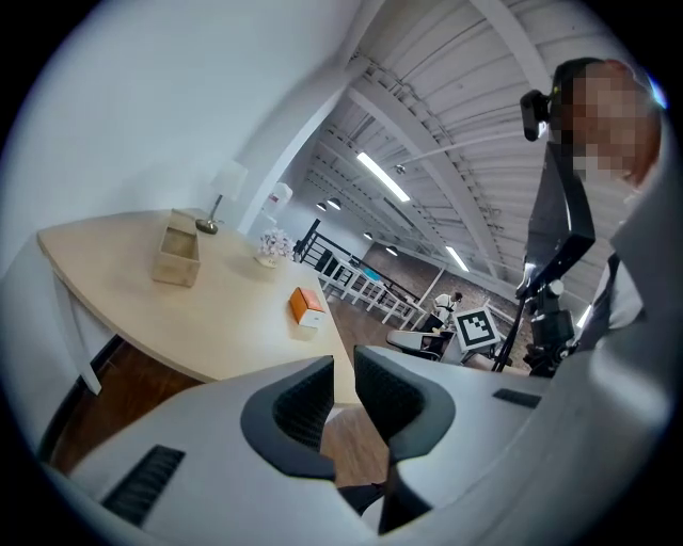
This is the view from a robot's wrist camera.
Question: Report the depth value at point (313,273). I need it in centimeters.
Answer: approximately 124.0 centimeters

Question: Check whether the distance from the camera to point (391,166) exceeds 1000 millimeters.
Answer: yes

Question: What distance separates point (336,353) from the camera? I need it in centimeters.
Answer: approximately 52.3 centimeters

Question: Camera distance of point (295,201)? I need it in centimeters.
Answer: approximately 459.8 centimeters

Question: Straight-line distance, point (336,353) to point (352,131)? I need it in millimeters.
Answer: approximately 3516 millimeters

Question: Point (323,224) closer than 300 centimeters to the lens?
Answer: no

